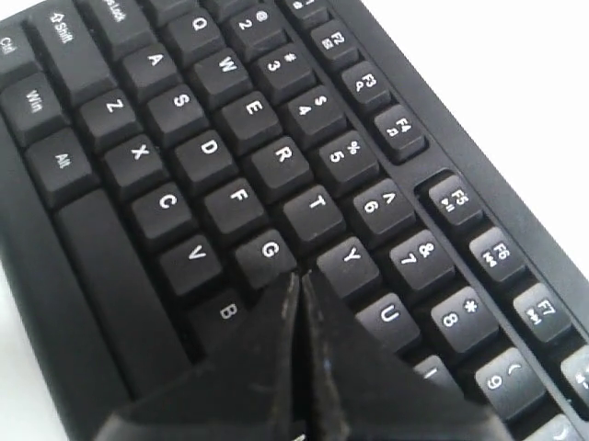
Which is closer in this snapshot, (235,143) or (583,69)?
(235,143)

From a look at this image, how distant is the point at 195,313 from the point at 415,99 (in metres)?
0.095

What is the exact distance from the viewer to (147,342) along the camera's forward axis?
0.122 meters

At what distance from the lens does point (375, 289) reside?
5.05 inches

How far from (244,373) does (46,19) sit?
0.146 m

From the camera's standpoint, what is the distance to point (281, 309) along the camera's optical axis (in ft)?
0.304

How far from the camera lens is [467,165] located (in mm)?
140

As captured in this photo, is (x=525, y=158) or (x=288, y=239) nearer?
(x=288, y=239)

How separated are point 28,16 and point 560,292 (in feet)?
0.627

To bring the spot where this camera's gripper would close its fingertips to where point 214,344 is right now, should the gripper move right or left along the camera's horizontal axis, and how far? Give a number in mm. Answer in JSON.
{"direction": "left", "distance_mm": 23}

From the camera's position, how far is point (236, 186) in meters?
0.135

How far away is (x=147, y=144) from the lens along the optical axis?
0.460 ft

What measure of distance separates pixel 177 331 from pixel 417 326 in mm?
65

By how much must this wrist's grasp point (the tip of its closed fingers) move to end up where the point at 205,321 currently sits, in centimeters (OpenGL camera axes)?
(-2.6, 0.1, -0.4)

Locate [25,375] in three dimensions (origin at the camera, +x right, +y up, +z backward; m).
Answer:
(-0.081, -0.052, -0.137)

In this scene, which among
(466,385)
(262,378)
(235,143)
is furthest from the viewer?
(235,143)

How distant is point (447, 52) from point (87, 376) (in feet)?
0.542

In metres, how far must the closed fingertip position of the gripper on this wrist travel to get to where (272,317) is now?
0.034

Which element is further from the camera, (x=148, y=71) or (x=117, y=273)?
(x=148, y=71)

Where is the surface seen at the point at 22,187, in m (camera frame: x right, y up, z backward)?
(-0.083, 0.004, -0.140)

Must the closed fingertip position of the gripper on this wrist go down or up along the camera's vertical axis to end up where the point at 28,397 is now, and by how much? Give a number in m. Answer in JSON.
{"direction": "down", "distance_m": 0.024}

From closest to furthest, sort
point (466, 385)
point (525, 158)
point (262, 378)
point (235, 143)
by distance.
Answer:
point (262, 378), point (466, 385), point (235, 143), point (525, 158)

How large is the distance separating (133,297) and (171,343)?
0.017m

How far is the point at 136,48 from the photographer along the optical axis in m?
0.154

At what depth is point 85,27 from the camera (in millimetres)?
154

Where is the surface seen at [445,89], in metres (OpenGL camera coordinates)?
(0.058, 0.043, -0.173)

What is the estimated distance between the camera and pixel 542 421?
0.115 m
